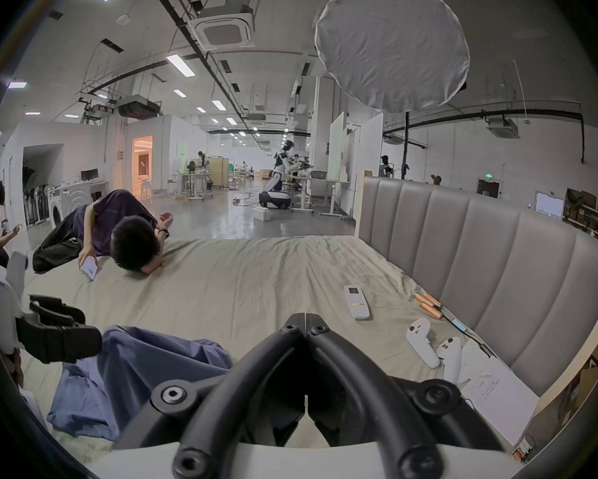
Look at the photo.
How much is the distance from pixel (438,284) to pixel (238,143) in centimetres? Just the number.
751.8
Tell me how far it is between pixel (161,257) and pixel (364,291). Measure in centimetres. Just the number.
76.8
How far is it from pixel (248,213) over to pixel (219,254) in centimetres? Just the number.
308.2
